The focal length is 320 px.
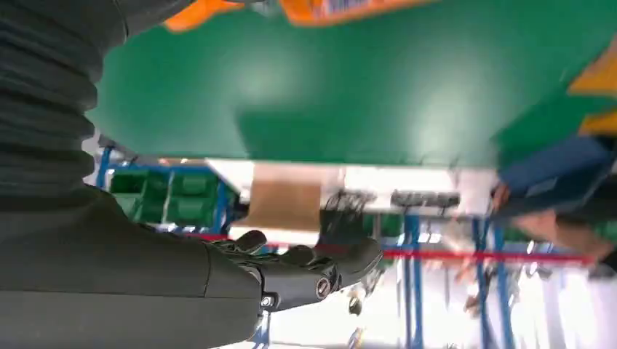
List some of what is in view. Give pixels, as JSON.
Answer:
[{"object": "bottles", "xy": [342, 9]}, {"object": "mat", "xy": [350, 87]}]

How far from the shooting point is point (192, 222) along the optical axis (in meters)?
2.559
